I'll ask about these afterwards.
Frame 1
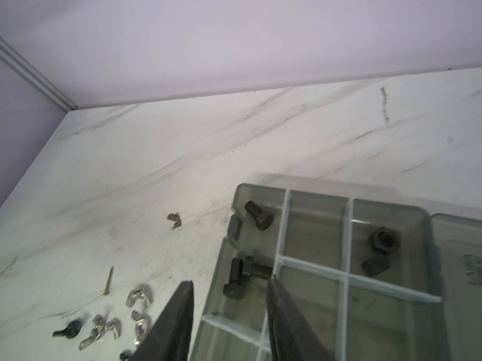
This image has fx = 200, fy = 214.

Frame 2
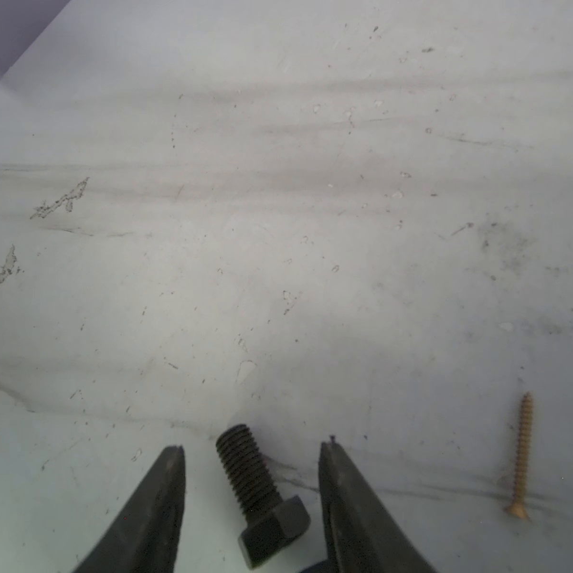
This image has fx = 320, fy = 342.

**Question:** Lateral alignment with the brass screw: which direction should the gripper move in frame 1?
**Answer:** left

